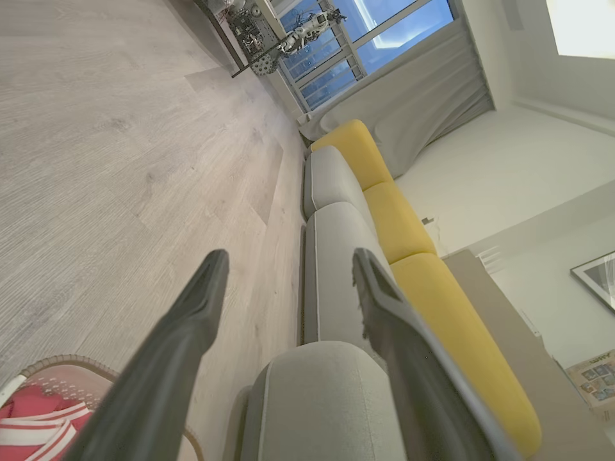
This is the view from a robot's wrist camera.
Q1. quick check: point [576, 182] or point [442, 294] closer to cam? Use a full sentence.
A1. Of point [576, 182] and point [442, 294], the camera is closer to point [442, 294].

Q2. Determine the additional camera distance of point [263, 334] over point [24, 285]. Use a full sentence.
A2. How much farther point [263, 334] is than point [24, 285] from the camera: 0.55m.

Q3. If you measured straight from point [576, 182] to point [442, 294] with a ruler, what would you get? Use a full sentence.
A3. Point [442, 294] lies at a distance from point [576, 182] of about 1.52m.

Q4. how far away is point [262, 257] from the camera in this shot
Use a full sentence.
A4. In this image, the depth of point [262, 257] is roughly 1.28m.

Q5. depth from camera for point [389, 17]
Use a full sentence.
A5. Point [389, 17] is at a depth of 3.39m.

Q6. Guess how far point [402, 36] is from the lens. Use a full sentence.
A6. In camera coordinates, point [402, 36] has a depth of 3.49m.

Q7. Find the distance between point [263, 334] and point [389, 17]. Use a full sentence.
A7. Point [263, 334] and point [389, 17] sit about 3.75m from each other.

